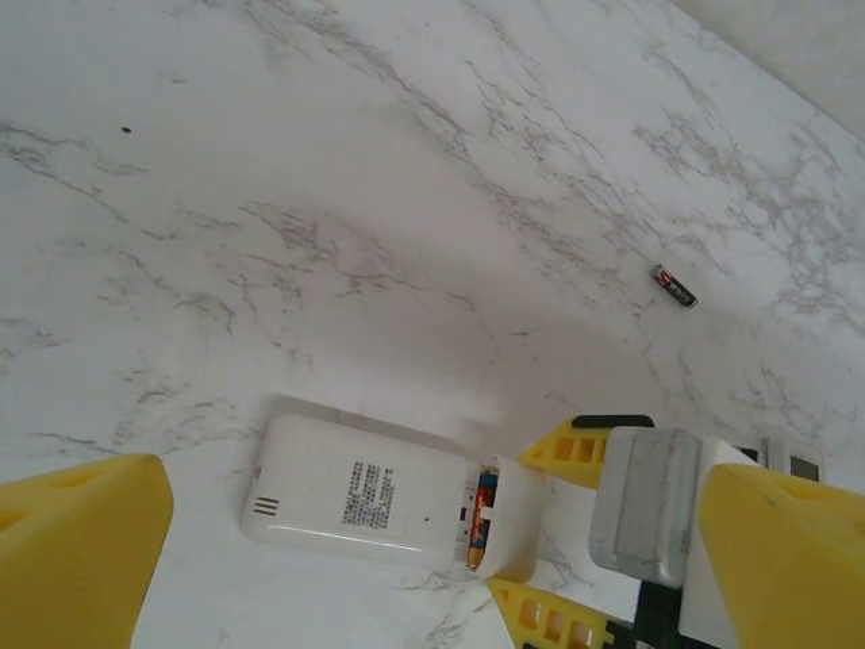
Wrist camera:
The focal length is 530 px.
Relative to the remote, does the loose battery located at x=672, y=285 belong to the foreground or the background of the shot?
the background
If you tore the picture into two strips with a vertical tear separating the remote from the loose battery located at x=672, y=285, which strip would the remote be on, the right or left strip?
left
If the aim is to nudge the loose battery located at x=672, y=285 so it ends up nearer the remote, should the gripper contact the loose battery located at x=672, y=285 on its right or left side from the camera's perspective?
right
If pixel rows were numbered from the bottom of the photo upward, which of the loose battery located at x=672, y=285 or the remote would sit on a lower-numbered row?
the remote
